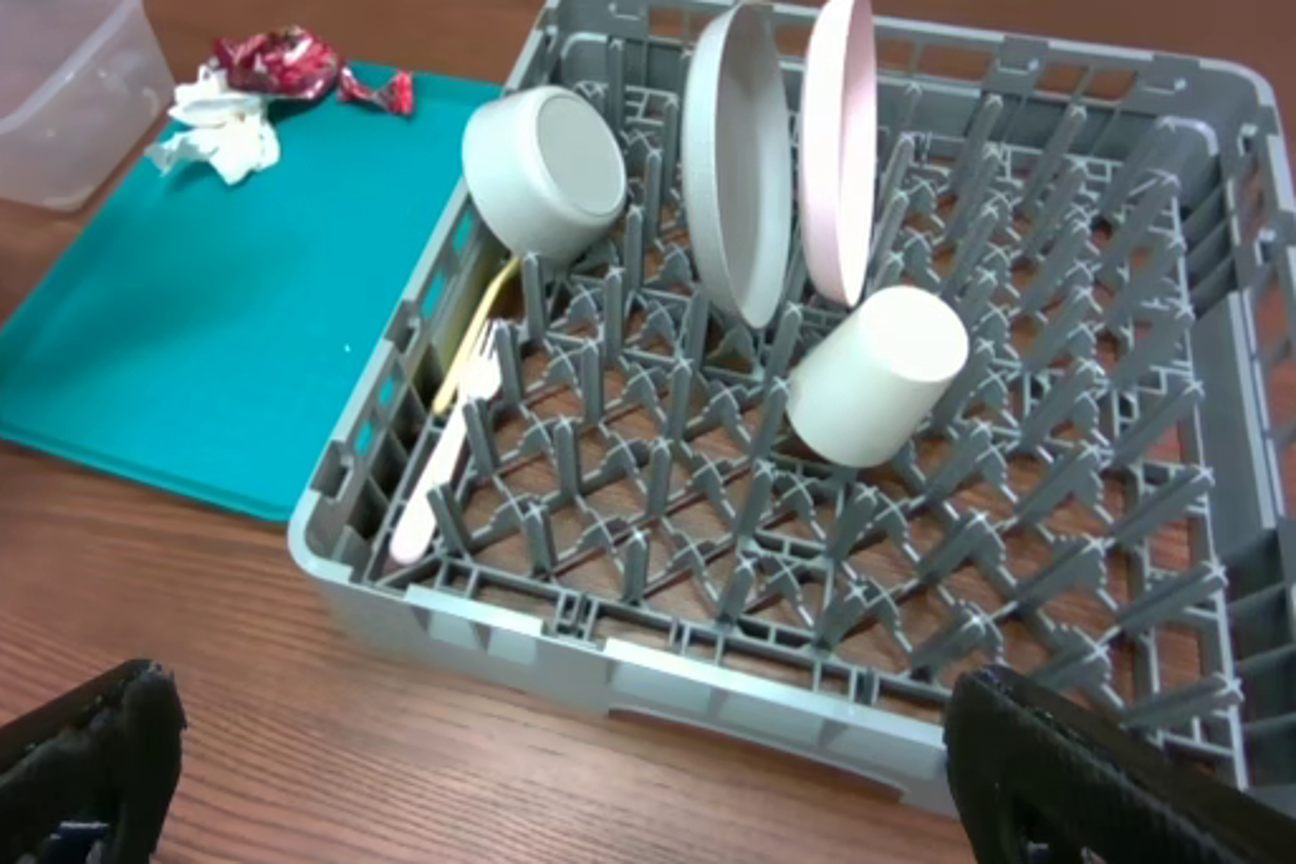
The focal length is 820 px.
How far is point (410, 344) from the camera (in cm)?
46.9
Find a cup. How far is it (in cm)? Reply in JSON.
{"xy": [867, 382], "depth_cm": 41.2}
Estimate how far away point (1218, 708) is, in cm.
37.5
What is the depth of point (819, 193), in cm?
42.4
